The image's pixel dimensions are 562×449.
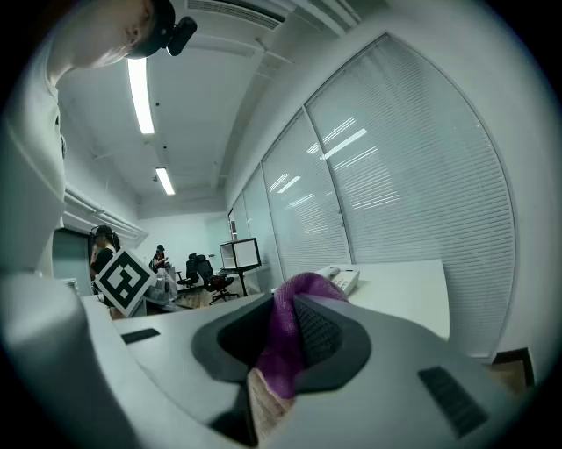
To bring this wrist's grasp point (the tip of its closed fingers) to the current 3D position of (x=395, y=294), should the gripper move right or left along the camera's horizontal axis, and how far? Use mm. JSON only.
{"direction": "right", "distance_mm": 431}

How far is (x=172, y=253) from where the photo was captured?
3.498 metres

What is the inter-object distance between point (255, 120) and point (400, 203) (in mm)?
2615

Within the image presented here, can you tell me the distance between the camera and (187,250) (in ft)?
12.324

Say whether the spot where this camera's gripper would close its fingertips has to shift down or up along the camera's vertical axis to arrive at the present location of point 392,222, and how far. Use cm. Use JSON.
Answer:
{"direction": "up", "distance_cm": 8.3}

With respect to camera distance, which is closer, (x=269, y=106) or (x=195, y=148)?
(x=269, y=106)

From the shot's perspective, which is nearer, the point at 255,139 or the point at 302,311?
the point at 302,311

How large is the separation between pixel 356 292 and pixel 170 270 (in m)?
4.753

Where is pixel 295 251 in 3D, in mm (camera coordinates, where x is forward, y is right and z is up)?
(1552, 160, -289)

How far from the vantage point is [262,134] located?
1.876 metres

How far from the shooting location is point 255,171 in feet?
7.456

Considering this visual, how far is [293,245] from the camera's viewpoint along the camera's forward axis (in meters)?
1.576

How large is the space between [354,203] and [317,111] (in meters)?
0.970

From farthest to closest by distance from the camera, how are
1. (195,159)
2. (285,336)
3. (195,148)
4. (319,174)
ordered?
(195,159) → (195,148) → (319,174) → (285,336)

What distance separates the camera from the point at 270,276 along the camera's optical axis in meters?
2.202

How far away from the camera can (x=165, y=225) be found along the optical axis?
3.510 metres

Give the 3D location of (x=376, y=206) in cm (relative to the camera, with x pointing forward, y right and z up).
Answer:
(76.6, 62.6, 13.7)

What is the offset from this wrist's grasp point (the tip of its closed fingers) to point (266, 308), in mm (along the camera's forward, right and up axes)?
(-16, -5, -9)

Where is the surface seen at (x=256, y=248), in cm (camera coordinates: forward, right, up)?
(208.0, -40.3, -34.7)

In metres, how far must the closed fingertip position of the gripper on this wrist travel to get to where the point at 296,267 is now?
1.539

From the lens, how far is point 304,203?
4.407ft

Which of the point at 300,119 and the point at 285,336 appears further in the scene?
the point at 300,119

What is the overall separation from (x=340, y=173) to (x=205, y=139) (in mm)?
3029

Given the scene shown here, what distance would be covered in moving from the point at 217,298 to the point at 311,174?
2976mm

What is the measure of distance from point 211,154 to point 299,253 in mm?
3318

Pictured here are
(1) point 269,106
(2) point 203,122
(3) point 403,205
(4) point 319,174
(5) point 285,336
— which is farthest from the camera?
(2) point 203,122

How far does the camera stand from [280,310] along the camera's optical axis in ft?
0.307
